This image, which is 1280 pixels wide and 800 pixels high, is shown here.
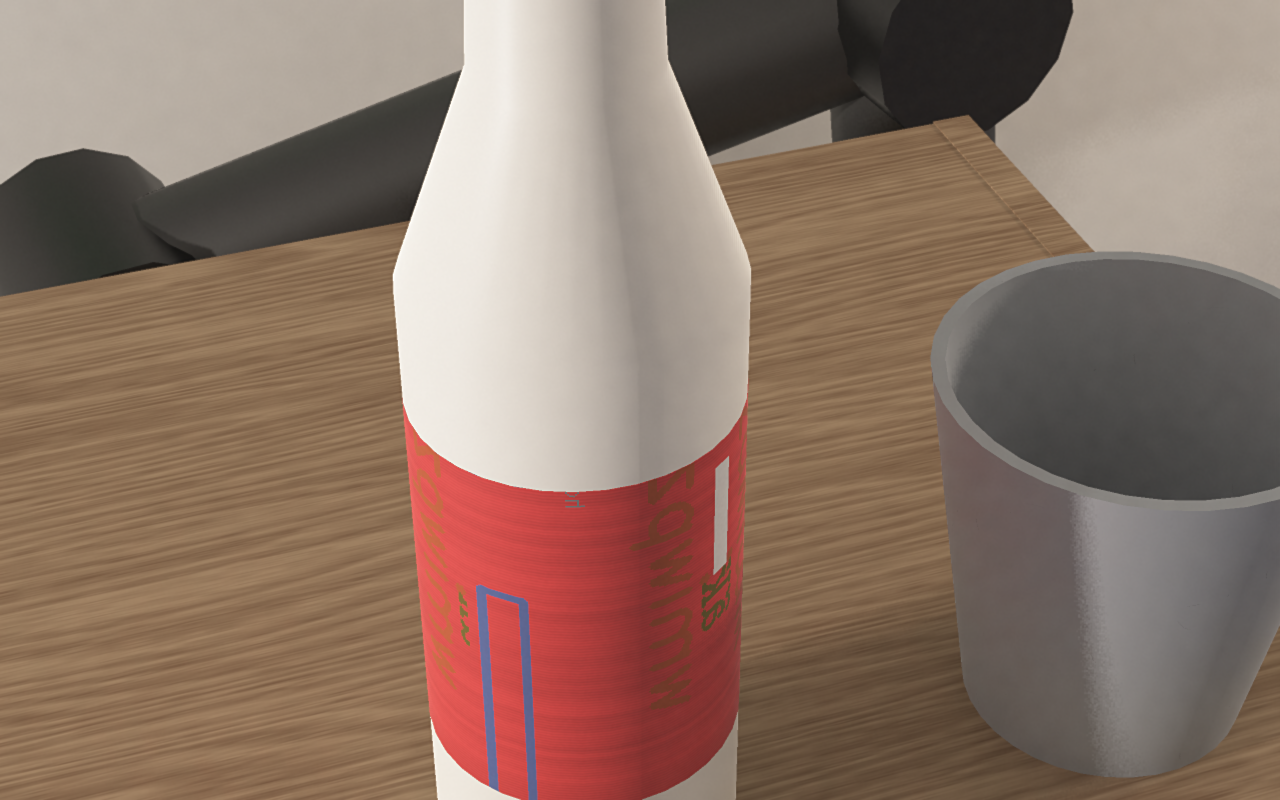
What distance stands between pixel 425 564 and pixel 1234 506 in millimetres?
148

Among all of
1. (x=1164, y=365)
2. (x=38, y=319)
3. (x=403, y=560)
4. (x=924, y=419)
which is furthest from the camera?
(x=38, y=319)

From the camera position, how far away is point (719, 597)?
396mm

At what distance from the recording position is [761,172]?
2.178 ft

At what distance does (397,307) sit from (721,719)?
0.105 meters

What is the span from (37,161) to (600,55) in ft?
1.655

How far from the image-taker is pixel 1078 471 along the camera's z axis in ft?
1.635

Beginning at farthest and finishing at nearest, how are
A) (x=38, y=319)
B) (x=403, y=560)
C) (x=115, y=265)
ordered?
(x=115, y=265) > (x=38, y=319) > (x=403, y=560)

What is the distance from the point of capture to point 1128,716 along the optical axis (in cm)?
45.3

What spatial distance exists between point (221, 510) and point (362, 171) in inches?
9.29

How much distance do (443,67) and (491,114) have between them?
25.56 inches

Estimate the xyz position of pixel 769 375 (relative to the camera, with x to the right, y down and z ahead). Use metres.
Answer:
(0.034, -0.006, 0.583)

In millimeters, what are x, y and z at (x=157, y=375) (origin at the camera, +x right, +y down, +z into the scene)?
(-126, -6, 584)

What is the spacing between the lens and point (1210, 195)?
117.6cm

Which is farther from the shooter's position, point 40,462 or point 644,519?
point 40,462

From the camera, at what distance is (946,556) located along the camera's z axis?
0.525 metres

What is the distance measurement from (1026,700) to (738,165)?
24.9 centimetres

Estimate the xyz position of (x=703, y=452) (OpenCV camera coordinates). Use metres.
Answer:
(0.011, 0.009, 0.371)

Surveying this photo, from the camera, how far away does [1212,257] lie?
1.203 metres

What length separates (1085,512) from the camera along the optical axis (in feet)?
1.359

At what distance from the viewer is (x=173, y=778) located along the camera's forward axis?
47.0cm

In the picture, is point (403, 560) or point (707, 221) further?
point (403, 560)
